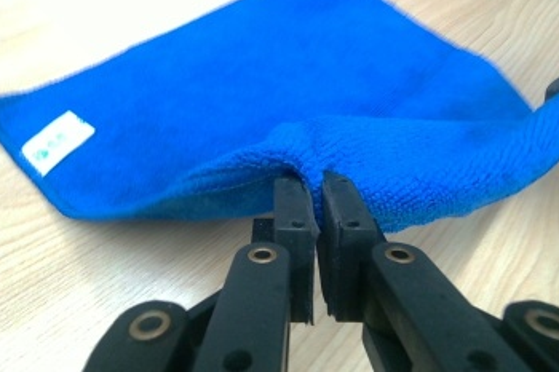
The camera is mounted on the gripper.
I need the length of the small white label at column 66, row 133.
About 0.036 metres
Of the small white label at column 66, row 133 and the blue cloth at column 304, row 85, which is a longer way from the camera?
The blue cloth
